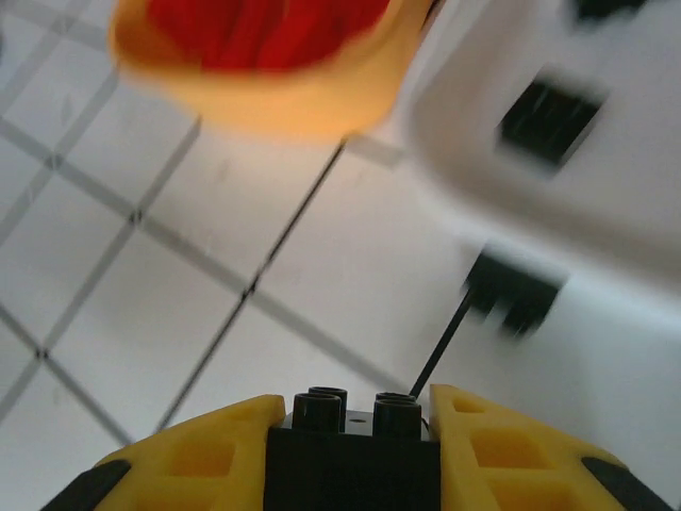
(1) For the small black plastic lego brick at (x=351, y=477) and the white plastic tray at (x=596, y=202), whose distance to the camera is larger? Reply in plain English.
Solution: The white plastic tray is the farther one.
(2) dist the white plastic tray at (x=596, y=202) to pixel (x=383, y=60)? Reply in plain English.
Solution: Just about 4.4 in.
(3) need distance pixel (x=256, y=192) to the small black plastic lego brick at (x=351, y=477)
Reply in plain English.
Solution: I'd say 7.6 in.
(4) From this vantage point, how far off is pixel (x=175, y=81)? Reply in plain English.
Solution: 7.6 in, roughly.
(5) Pixel (x=188, y=119) — depth? Reply in plain English.
Solution: Somewhere near 10.9 in.
(6) For this image, determine the depth of pixel (x=256, y=192). Reply in plain English.
Solution: Depth: 9.5 in.
